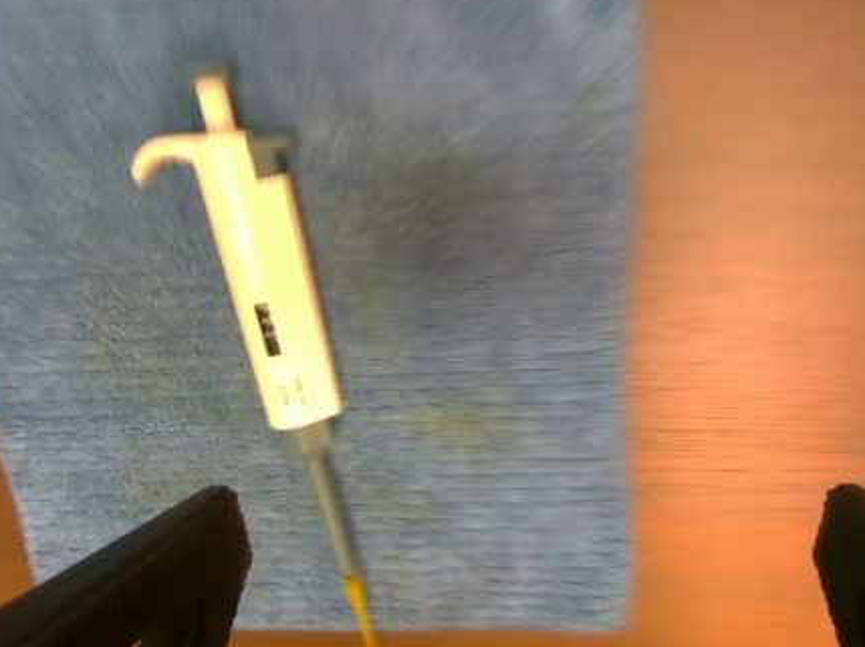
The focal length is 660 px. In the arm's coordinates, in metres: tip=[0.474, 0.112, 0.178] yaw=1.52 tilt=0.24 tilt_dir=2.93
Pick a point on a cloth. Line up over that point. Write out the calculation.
Cloth: at (436, 59)
Going straight down, the gripper lands at: (527, 270)
Offset right in the picture: about -0.036 m
Offset up in the picture: about 0.086 m
Picture right, in the arm's axes = (cos(yaw), sin(yaw)) = (cos(1.52), sin(1.52)) = (0.051, 0.999)
Picture up, in the arm's axes = (-sin(yaw), cos(yaw)) = (-0.999, 0.051)
Move = offset right * picture right + offset up * picture up = -0.036 * (0.051, 0.999) + 0.086 * (-0.999, 0.051) = (-0.088, -0.032) m
Goal = tip + move = (0.474, 0.112) + (-0.088, -0.032) = (0.386, 0.080) m
Length of the move = sqrt((-0.088)^2 + (-0.032)^2) = 0.094 m
Already lined up (within 0.02 m)? 0.094 >= 0.02, so no
